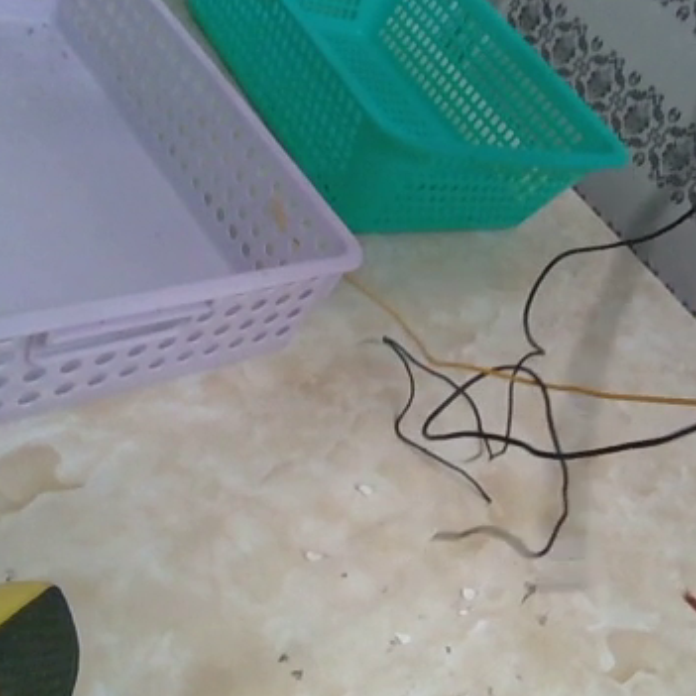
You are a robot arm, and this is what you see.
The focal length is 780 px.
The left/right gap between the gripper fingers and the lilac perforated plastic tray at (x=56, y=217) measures 20.4 centimeters to the left.
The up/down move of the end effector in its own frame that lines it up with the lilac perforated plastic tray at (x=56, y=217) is 5.1 centimeters down.
